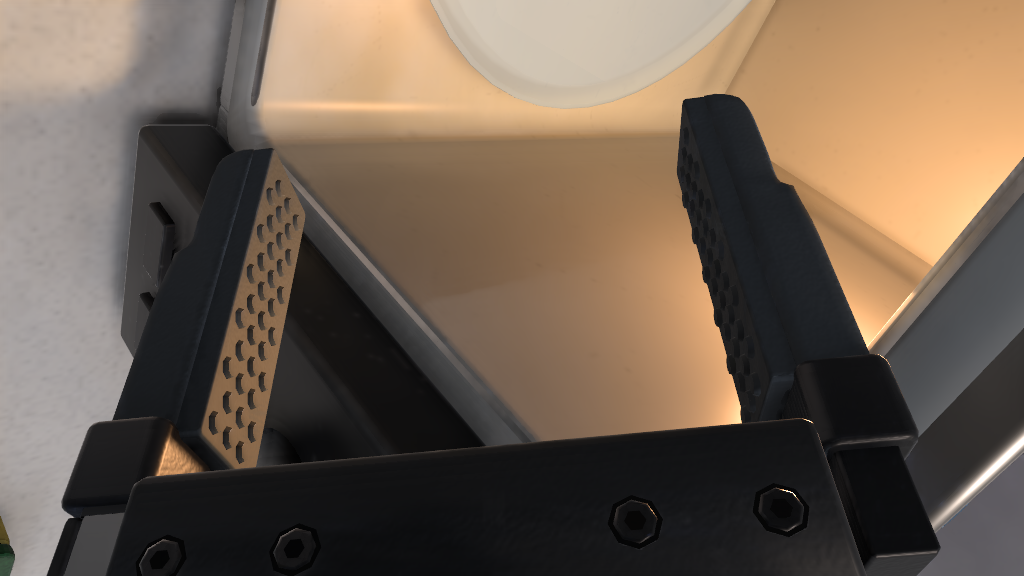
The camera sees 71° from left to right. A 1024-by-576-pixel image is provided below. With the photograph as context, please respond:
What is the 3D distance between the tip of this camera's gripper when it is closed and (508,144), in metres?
0.24

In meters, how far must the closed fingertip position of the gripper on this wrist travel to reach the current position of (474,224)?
0.15

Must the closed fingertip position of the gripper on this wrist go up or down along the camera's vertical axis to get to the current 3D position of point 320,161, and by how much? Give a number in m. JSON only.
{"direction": "up", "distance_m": 0.026}

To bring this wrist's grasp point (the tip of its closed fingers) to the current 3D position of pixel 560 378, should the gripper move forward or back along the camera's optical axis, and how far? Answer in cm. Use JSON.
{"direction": "forward", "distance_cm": 9.6}

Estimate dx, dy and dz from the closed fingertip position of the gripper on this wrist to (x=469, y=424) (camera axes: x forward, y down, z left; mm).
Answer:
(85, 63, 7)

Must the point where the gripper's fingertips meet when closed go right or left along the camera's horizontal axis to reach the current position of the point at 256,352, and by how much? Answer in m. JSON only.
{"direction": "left", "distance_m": 0.033}

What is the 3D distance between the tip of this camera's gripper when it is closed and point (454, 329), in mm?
104

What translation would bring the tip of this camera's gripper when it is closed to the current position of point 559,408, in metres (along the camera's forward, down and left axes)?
(0.084, 0.058, -0.019)

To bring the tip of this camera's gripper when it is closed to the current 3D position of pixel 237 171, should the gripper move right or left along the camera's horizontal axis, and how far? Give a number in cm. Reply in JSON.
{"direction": "left", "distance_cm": 4.0}

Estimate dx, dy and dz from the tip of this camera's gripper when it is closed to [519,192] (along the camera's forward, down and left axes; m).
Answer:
(0.192, -0.019, -0.009)

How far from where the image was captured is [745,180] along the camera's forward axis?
0.344 ft

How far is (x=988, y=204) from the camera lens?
0.12 metres

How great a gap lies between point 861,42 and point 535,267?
281 mm

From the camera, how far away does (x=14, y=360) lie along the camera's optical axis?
0.33 metres

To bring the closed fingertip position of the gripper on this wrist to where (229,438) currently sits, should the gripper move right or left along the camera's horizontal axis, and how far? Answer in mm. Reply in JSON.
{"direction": "left", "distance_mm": 32}

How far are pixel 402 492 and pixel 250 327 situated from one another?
0.05m

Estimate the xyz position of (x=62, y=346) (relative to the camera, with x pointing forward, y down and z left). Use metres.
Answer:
(0.337, 0.027, 0.209)

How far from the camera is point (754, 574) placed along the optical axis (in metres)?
0.06

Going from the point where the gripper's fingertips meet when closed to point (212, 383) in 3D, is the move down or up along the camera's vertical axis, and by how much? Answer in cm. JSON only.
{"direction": "down", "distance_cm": 3.5}

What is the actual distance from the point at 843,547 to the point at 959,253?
0.08m
